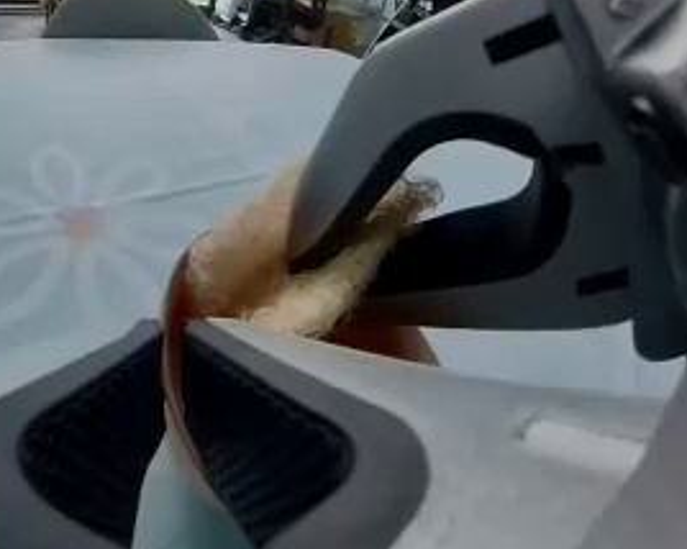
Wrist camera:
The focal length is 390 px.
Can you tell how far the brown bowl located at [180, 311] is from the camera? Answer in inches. That's 4.7 inches.
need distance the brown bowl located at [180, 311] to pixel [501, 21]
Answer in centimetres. 11.6 centimetres or so.
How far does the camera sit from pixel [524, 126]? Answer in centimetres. Looks like 8.9 centimetres.
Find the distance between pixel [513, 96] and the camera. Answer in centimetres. Maybe 8.4 centimetres.
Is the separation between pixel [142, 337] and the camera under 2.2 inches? No.
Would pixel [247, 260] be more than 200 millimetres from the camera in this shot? No.
